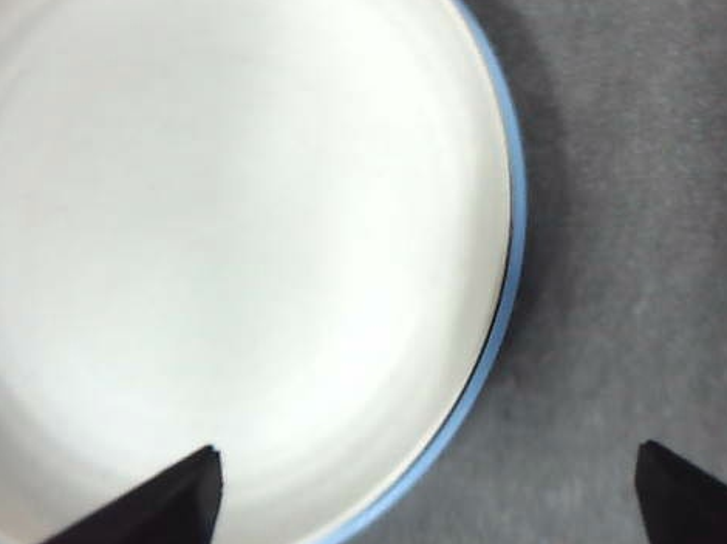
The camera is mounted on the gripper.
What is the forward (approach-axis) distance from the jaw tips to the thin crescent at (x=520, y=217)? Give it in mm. 74
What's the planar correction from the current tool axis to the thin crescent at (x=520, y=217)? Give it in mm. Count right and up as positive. (24, 26)
